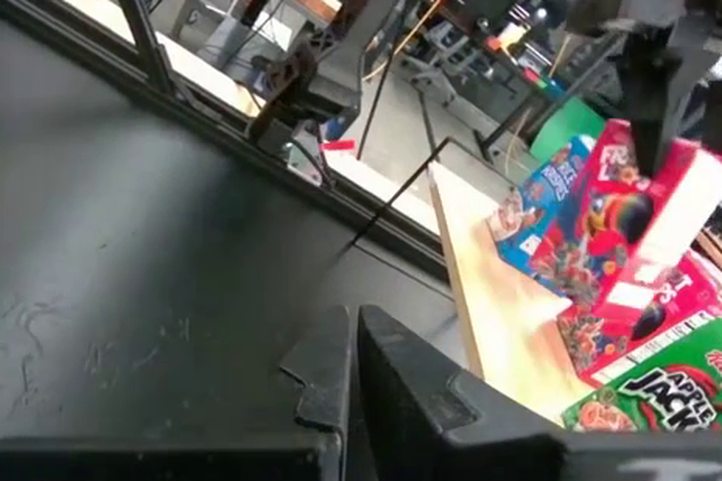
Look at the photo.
Operator: Could you tell me the width of the red box at (626, 224)? [millimetres] Reply in plain English.
Robot: 82 millimetres wide.
Operator: Roughly how long would you say the red box at (626, 224) is? [millimetres] Reply in plain English.
Robot: Roughly 117 millimetres.
Operator: The blue cereal box at (520, 223) or the green cereal box at (699, 388): which one is farther away from the camera? Reply in plain English.
Robot: I think the blue cereal box.
Operator: Next, the distance between the blue cereal box at (520, 223) and the red box at (626, 224). [millimetres] Reply in plain English.
Robot: Roughly 172 millimetres.
